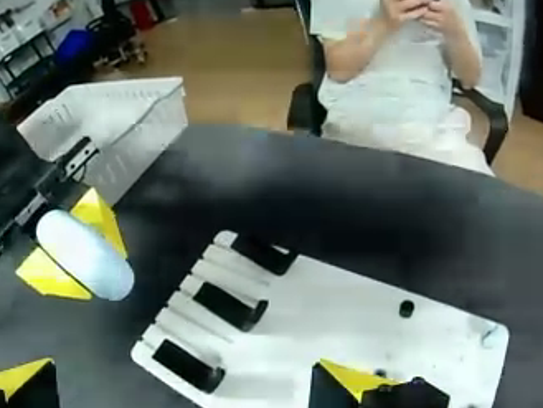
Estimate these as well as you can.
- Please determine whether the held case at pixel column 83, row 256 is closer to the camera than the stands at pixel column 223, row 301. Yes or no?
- Yes
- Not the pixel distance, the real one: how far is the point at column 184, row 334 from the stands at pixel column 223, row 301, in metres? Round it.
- I'd say 0.05 m.
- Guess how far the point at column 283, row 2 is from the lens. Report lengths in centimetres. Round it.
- Roughly 342 cm from the viewpoint.
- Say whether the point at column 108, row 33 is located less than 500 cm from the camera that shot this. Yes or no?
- Yes
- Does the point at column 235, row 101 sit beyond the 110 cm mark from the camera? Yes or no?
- Yes
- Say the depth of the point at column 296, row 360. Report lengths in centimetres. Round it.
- The point at column 296, row 360 sits about 25 cm away.
